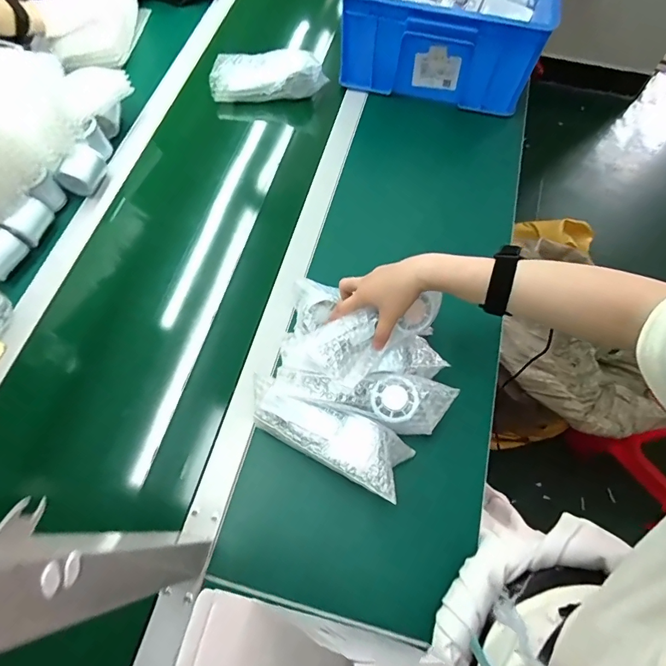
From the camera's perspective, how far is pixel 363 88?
808mm

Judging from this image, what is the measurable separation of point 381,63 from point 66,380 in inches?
31.31

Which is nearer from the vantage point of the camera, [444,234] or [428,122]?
[428,122]

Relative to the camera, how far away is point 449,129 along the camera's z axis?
87.0cm

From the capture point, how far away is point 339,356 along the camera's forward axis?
1.609 feet

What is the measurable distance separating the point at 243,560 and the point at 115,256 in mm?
665

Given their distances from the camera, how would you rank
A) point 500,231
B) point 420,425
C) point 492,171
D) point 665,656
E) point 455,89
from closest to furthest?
point 665,656 → point 420,425 → point 455,89 → point 492,171 → point 500,231

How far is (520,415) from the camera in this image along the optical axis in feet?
4.08

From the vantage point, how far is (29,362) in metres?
0.70

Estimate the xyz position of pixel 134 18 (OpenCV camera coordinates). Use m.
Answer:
(-0.400, -0.635, 0.863)

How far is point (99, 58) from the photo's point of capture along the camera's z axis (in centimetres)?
78.0

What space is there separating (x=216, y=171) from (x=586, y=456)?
128.5 centimetres

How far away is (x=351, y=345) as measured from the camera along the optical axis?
506 mm

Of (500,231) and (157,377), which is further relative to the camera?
(500,231)

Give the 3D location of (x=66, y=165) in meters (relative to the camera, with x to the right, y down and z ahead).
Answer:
(-0.414, -0.260, 0.665)

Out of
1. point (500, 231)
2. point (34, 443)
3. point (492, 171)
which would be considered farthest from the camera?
point (500, 231)

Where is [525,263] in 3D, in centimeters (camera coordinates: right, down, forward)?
(19.0, -6.8, 42.2)

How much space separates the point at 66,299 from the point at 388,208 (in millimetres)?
774

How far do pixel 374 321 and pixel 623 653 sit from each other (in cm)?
36.3

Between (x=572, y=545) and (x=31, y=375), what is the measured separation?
2.614 feet

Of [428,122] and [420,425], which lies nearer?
[420,425]

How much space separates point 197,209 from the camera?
3.955 feet

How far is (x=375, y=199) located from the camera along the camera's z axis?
1.12 metres
